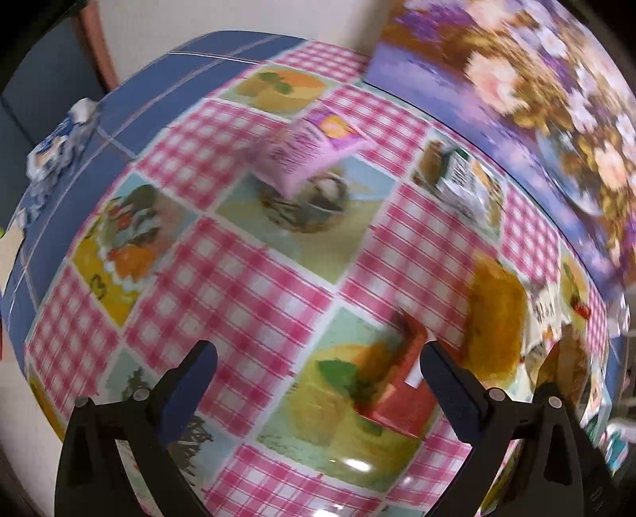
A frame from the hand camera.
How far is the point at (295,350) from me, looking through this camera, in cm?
15.8 centimeters

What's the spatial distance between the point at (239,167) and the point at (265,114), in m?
0.081 meters

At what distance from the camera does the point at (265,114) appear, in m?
0.219 meters

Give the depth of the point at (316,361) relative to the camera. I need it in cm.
15.7 centimeters

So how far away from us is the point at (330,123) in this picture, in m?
0.174 meters

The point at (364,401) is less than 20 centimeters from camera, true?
yes

